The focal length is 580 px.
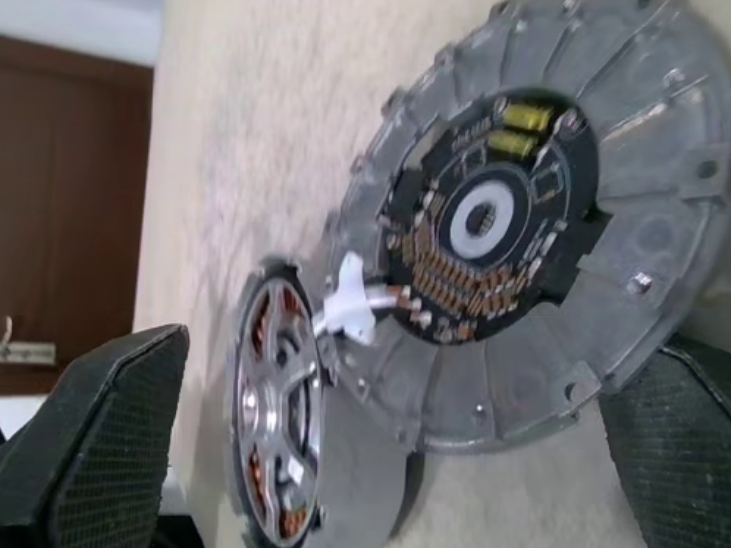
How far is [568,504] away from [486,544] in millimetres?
27

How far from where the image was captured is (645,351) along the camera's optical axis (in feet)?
0.265

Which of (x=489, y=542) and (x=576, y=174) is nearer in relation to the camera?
(x=576, y=174)

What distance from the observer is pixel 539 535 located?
111 mm

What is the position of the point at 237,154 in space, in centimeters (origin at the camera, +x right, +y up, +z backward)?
(-7.3, 6.7, -32.6)

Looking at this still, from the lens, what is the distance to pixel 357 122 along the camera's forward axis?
0.640 feet

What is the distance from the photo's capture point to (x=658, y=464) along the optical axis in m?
0.078

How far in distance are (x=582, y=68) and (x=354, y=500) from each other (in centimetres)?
10.4

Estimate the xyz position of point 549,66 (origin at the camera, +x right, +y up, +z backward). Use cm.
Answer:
(3.2, 3.6, -10.3)

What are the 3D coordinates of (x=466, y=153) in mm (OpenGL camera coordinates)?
(21, 25, -120)

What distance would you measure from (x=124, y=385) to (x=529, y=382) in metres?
0.061

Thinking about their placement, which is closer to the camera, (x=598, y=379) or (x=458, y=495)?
(x=598, y=379)

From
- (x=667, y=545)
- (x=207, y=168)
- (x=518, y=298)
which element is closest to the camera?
(x=667, y=545)

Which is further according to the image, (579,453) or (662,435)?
(579,453)

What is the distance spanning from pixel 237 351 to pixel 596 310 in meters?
0.147

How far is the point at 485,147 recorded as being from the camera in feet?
0.381

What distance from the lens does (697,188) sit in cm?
7.8

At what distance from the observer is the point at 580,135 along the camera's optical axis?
0.096m

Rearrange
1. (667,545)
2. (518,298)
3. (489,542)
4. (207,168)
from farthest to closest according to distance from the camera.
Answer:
(207,168) → (489,542) → (518,298) → (667,545)

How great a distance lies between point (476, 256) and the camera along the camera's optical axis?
11.3 cm

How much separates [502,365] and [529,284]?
1.5cm

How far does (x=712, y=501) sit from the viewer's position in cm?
6.9

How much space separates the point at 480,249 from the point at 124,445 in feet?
0.237
